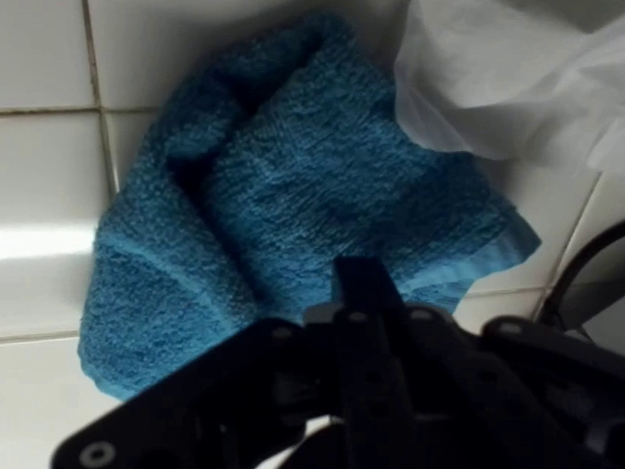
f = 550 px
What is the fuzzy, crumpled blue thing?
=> A terry cloth towel
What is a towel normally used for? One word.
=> Drying
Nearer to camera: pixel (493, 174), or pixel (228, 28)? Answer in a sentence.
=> Out of pixel (493, 174) and pixel (228, 28), closest to the camera is pixel (228, 28).
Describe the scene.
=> A crumpled blue towel lies on a white tiled surface, with a thin, translucent white material at the upper right. A black gripper reaches in from the bottom, and a dark curved object is at the right edge.
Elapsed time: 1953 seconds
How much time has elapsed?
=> 1953 seconds
